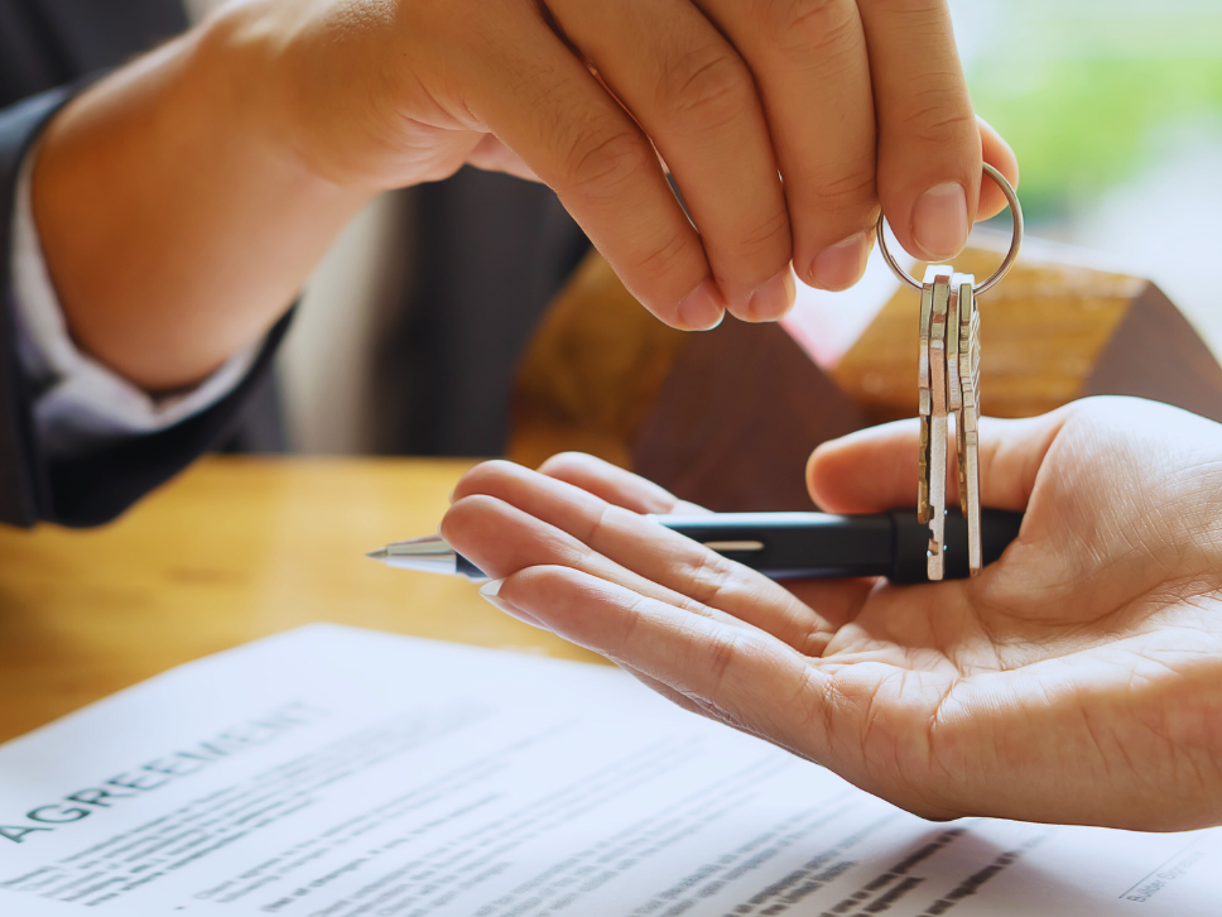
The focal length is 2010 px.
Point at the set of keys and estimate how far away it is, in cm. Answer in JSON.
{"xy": [951, 390], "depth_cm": 36.8}
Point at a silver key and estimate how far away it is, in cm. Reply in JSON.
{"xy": [937, 417], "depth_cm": 37.0}
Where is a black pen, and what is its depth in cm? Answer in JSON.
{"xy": [783, 546], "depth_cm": 37.1}
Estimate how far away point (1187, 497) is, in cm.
34.4
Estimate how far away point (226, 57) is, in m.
0.437
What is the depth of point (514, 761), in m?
0.364
